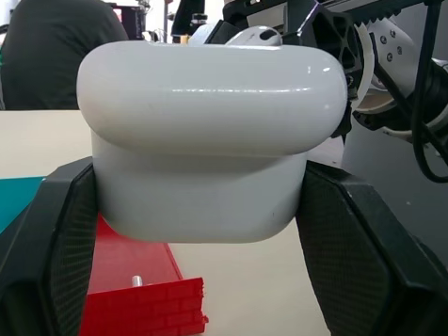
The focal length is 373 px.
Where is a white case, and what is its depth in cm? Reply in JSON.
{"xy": [211, 137], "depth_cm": 7.2}
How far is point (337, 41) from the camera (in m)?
0.134
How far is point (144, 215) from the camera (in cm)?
8.8
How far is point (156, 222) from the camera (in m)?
0.088
